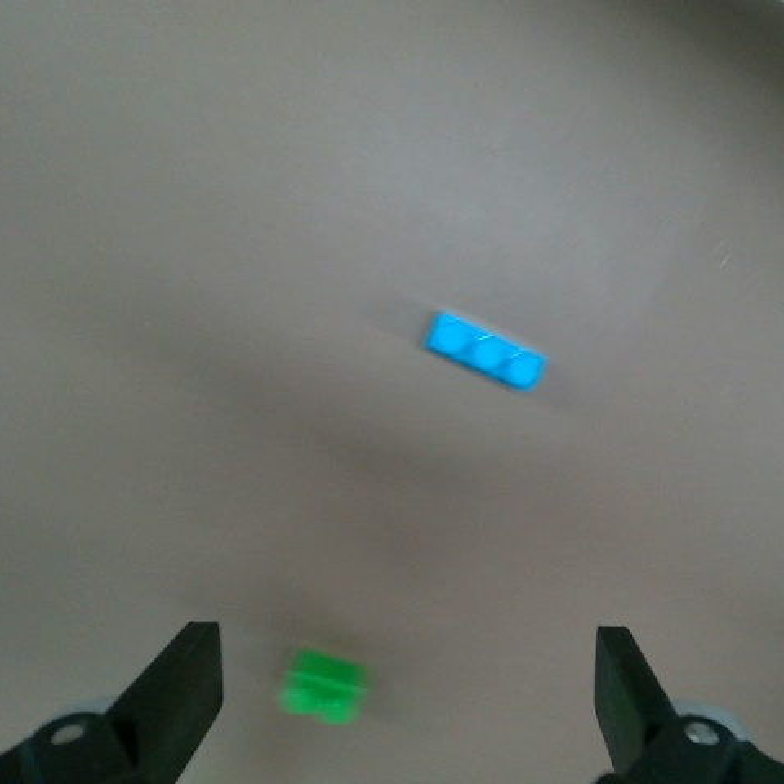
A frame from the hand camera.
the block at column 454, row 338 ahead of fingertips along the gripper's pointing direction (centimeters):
35.7
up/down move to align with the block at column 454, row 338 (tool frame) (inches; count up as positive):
3.1
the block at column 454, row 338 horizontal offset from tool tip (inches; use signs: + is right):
0.5
